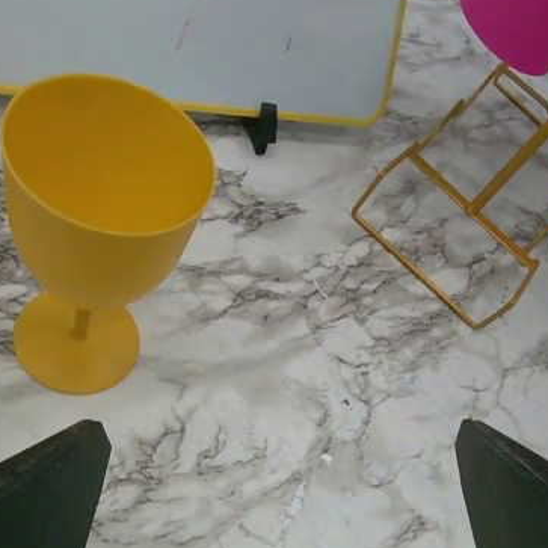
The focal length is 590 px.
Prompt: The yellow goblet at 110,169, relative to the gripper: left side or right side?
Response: left

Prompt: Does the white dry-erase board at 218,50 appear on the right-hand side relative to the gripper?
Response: no

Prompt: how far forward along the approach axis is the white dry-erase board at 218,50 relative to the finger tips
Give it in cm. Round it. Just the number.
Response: 38

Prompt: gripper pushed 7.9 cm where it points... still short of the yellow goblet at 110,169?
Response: yes

